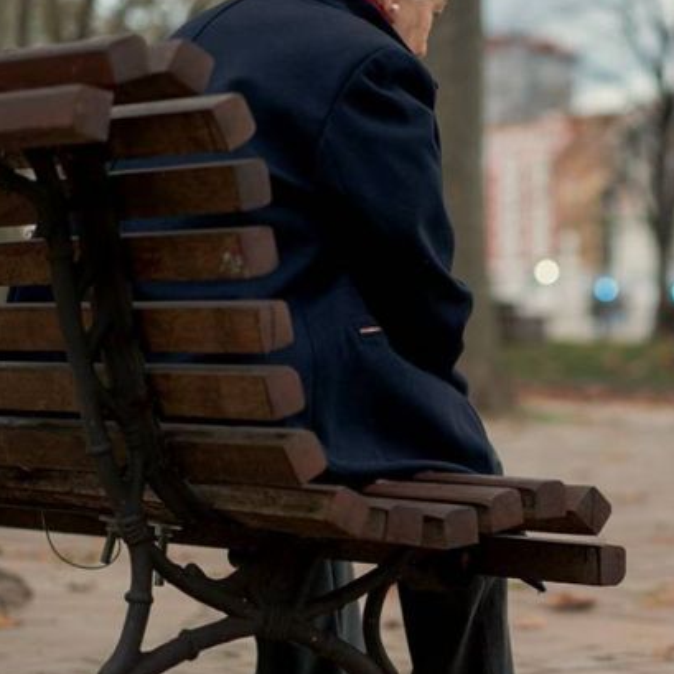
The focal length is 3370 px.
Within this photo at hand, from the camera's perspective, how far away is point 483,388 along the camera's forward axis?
2403 cm

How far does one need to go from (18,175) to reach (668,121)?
61.8m

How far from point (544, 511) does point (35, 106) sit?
3.71 feet

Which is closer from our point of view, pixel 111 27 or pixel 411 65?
pixel 411 65

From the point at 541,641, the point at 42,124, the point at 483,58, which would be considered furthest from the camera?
the point at 483,58

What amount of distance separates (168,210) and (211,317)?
0.59 ft

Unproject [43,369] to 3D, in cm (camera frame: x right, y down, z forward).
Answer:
(-47, 5, 543)

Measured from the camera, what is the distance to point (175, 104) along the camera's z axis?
4.84 m

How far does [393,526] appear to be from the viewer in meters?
4.96

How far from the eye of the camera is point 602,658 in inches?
359

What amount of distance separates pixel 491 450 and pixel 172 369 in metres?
0.78

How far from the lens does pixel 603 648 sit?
941 cm

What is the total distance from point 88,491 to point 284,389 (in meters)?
0.78

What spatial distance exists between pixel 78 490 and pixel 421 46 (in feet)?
3.68

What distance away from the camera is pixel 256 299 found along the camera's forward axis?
5.25 metres

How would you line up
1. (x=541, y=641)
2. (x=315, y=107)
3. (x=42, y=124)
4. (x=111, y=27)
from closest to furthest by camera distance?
(x=42, y=124)
(x=315, y=107)
(x=541, y=641)
(x=111, y=27)

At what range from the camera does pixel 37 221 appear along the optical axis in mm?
5246

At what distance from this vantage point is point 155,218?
526cm

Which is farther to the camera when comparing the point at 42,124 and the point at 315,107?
the point at 315,107

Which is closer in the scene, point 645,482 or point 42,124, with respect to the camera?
point 42,124

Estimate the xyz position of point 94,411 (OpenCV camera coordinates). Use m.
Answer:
(-0.37, 0.11, 5.15)

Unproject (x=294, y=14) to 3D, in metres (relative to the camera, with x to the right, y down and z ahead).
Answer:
(-0.07, -0.55, 5.72)

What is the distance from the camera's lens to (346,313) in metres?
5.41
